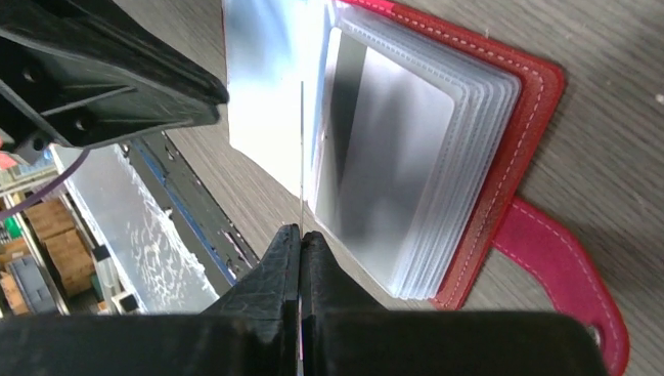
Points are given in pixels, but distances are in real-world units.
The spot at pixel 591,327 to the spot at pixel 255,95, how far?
Looks like 16.0cm.
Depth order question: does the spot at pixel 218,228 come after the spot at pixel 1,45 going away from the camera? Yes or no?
Yes
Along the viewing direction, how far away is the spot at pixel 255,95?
It's roughly 20.9cm from the lens.
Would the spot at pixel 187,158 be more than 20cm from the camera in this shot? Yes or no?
Yes
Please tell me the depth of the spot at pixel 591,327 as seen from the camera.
It's about 11.3cm away.
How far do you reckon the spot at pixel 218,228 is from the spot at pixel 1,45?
That's roughly 19.9cm.
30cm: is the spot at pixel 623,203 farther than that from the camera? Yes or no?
No
